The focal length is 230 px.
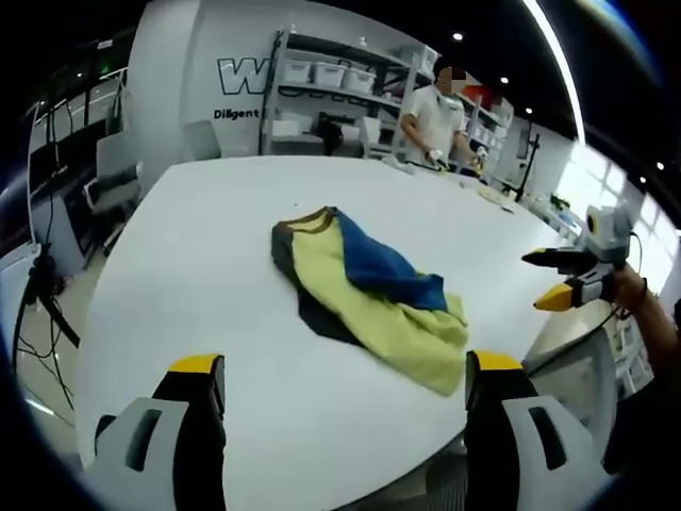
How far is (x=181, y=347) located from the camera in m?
0.214

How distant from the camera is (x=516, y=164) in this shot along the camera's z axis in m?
3.275

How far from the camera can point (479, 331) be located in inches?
12.78

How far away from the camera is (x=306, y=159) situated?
1032 mm

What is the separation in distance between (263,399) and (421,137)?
1.642 meters

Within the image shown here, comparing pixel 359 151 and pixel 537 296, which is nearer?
pixel 537 296

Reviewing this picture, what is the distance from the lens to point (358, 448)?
0.553ft

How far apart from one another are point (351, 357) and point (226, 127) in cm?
267.6

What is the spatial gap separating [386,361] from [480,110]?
415.2 centimetres

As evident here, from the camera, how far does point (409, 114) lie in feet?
4.334

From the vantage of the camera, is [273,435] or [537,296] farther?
[537,296]

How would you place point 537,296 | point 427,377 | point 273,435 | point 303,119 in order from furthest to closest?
point 303,119 → point 537,296 → point 427,377 → point 273,435

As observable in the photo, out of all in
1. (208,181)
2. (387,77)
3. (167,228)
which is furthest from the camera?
(387,77)

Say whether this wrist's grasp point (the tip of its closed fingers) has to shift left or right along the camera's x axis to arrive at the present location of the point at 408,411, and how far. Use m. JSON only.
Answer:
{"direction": "right", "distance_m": 0.075}

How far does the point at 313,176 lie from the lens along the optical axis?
2.644 feet

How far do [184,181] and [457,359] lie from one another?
90.1cm

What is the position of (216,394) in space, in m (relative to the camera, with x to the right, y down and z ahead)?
(-0.054, 0.058, 0.070)

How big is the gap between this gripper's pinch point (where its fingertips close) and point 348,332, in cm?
17.7

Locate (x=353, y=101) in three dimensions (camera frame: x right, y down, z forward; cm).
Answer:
(10.8, -203.8, 249.8)

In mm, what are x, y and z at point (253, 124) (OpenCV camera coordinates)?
(-1051, -1507, 2120)

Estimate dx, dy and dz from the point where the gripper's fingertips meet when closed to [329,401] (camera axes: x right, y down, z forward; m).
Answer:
(-0.015, 0.109, 0.086)

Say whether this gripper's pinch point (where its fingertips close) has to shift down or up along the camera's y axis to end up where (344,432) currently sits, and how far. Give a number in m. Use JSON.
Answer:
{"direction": "down", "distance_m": 0.133}

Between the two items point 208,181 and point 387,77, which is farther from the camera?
point 387,77

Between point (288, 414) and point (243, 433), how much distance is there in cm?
5.6

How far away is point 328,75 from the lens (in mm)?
1657

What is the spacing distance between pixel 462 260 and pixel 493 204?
2.975 ft

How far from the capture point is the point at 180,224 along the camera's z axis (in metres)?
0.421
